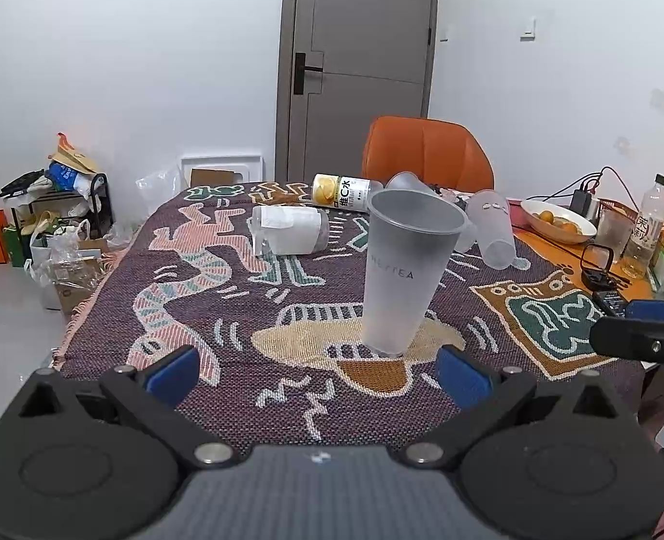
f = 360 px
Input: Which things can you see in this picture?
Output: Cups, patterned cloth, chair, door, bowl of fruit, bottle, cables, bags, gripper
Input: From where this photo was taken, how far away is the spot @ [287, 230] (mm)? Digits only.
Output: 452
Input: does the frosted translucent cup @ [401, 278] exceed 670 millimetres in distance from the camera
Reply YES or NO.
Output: NO
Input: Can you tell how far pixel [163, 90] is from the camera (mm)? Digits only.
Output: 1510
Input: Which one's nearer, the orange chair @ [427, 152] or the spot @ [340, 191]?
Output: spot @ [340, 191]
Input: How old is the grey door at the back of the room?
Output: Can't tell from the photo
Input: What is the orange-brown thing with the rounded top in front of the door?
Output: A chair
